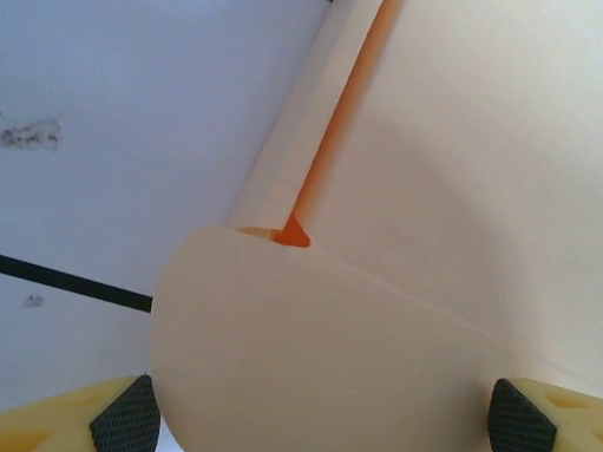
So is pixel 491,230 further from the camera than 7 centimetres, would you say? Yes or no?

yes

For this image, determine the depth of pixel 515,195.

11.6 centimetres

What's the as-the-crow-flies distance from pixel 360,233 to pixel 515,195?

4.7 centimetres

